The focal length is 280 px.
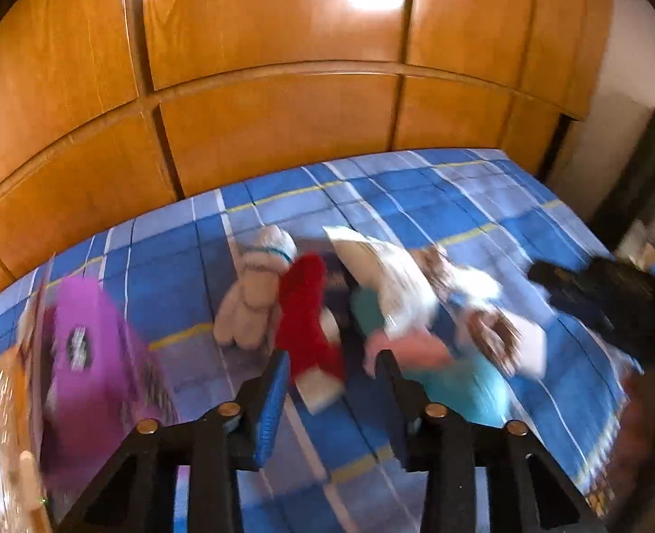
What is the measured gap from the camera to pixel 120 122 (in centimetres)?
25.5

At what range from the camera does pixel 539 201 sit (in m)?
0.419

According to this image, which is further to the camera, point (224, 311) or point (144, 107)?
point (144, 107)

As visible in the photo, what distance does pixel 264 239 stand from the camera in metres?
0.242

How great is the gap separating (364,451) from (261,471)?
0.251 feet

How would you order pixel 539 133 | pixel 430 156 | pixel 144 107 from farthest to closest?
pixel 539 133
pixel 430 156
pixel 144 107

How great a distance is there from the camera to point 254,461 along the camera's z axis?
60 millimetres

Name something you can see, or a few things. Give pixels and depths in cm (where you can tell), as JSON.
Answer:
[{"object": "beige plush", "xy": [251, 302], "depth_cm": 21.9}, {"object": "purple carton", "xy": [88, 374]}, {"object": "blue plaid cloth", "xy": [174, 256], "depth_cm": 28.7}, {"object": "red sock", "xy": [308, 315], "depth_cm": 19.0}, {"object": "blue plush", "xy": [469, 393], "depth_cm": 14.0}, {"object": "gold patterned box", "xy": [2, 402]}]

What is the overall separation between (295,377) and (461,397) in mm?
114

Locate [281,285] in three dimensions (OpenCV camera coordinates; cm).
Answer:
(-3.5, 1.4, 21.1)

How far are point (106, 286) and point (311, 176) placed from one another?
316 mm

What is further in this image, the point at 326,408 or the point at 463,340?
the point at 463,340

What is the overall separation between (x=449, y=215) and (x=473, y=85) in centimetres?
36.2

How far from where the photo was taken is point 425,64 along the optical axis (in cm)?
38.1

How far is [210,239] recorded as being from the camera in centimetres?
30.6

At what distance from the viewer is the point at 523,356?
0.201 meters

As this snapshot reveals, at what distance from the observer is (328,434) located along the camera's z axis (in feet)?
0.590

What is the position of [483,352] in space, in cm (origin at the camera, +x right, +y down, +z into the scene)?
(13.3, 7.1, 20.3)
